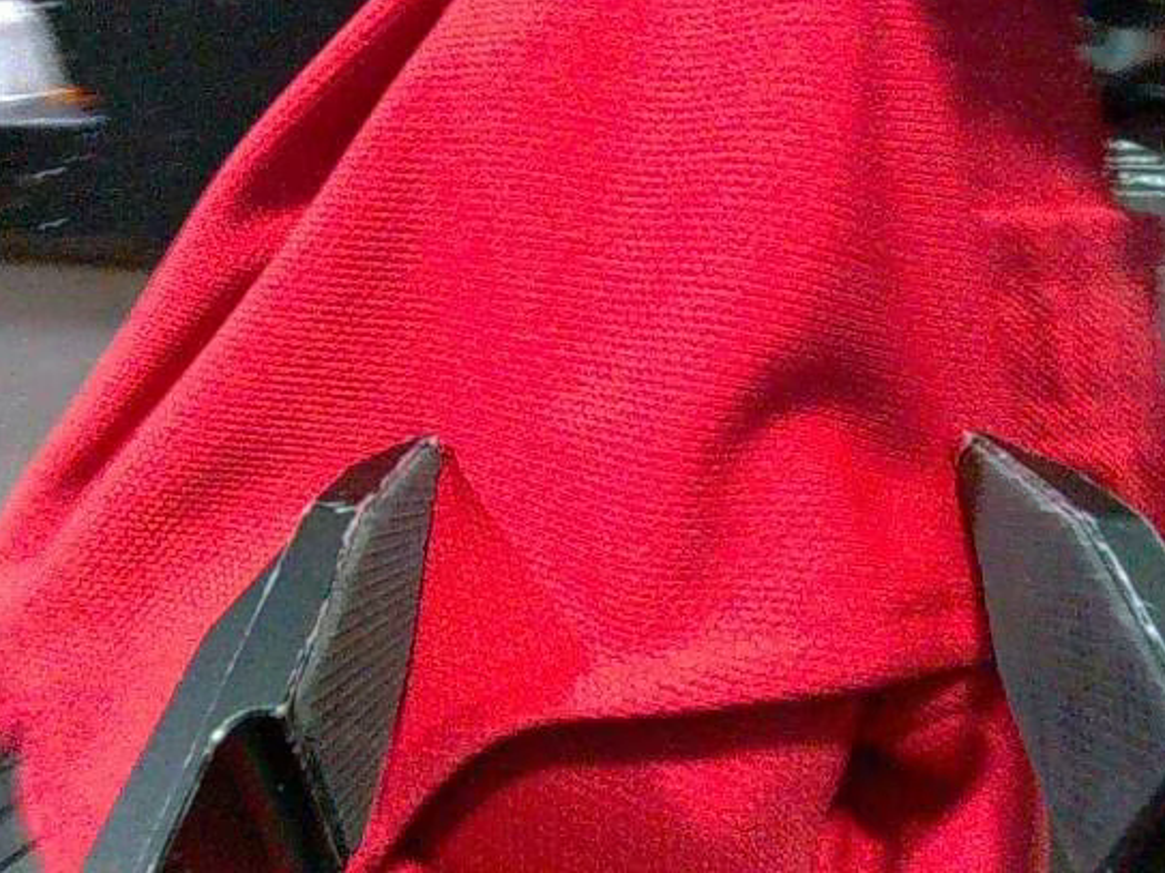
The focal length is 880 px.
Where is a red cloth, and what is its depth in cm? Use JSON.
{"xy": [685, 198], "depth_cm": 9.9}
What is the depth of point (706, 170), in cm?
9.8
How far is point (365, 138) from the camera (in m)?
0.107
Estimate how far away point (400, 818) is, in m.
0.097
